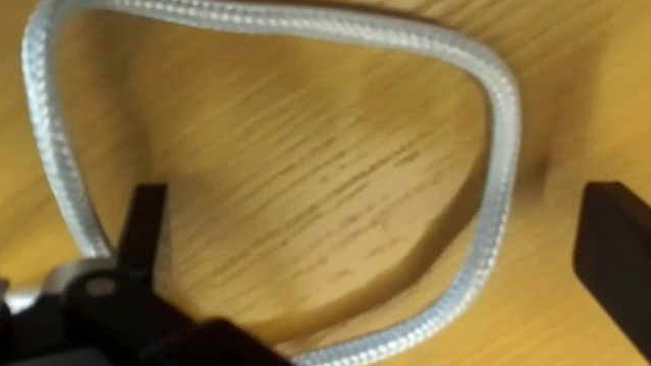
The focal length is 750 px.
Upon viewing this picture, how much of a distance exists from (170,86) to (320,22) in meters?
0.03

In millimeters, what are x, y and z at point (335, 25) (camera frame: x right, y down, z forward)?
(2, -32, 153)

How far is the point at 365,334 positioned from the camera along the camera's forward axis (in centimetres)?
18.9

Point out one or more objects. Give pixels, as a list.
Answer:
- white braided cord (285, 20)

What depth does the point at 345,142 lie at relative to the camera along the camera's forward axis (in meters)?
0.17

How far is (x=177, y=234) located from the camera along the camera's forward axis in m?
0.17

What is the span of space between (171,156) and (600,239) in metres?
0.09

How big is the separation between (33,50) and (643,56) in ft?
0.43

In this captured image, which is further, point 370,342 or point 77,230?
point 370,342

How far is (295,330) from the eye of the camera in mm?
186

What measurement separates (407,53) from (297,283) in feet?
0.20

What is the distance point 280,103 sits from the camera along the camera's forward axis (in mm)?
161

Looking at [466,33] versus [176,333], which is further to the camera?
[466,33]

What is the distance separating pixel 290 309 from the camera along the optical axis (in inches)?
7.20

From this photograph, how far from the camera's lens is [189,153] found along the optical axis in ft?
0.53

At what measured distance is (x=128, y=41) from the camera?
0.493 feet

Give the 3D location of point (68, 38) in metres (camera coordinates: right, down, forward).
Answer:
(-0.052, -0.029, 0.148)

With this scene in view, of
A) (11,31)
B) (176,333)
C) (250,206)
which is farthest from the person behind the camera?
(250,206)
